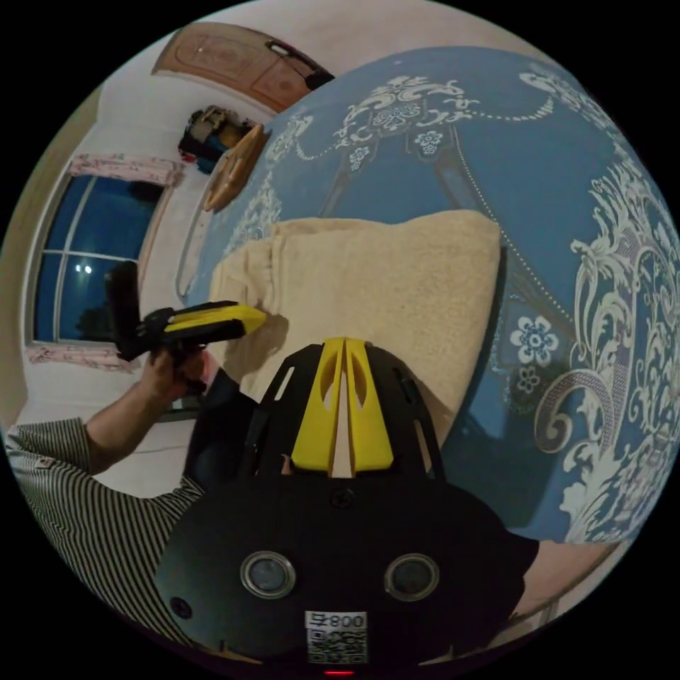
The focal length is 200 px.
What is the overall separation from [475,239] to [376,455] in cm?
15.4

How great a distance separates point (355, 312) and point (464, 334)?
0.11 m

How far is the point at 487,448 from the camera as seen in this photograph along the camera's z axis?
0.13 metres

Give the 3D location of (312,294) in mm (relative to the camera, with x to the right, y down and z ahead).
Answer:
(-38, -68, 246)

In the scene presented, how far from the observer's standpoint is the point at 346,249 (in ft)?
0.68

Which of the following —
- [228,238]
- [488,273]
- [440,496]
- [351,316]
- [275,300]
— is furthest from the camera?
[228,238]

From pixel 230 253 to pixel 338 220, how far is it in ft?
1.54

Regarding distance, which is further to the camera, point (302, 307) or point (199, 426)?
point (199, 426)

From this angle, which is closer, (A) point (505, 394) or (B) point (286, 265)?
(A) point (505, 394)

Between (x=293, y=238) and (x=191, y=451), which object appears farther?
(x=191, y=451)

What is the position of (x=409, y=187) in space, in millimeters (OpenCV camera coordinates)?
(81, -190, 184)

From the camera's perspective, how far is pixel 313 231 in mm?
241

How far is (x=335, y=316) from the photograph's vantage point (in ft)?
0.72

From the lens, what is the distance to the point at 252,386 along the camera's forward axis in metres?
0.31

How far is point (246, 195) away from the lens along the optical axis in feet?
1.71

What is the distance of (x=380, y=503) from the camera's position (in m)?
0.04

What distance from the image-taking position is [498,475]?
11.5 cm

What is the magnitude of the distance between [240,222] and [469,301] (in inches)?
26.31

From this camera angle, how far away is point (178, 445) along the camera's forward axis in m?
1.92

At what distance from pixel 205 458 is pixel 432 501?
48.9 cm

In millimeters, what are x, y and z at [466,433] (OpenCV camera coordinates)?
(105, 71, 139)

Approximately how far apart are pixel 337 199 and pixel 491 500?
1.350ft

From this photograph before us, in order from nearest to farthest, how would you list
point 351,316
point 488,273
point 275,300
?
point 488,273 < point 351,316 < point 275,300
